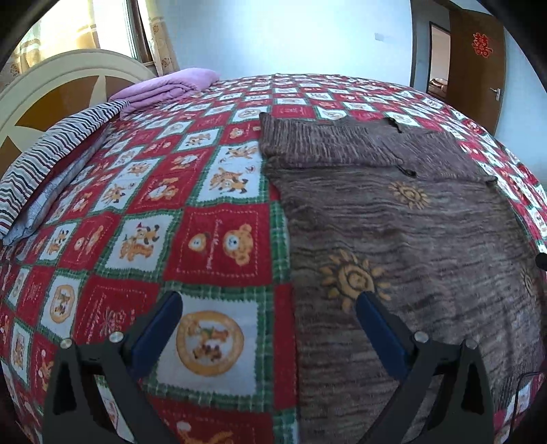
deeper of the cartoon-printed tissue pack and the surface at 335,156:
Not in this picture.
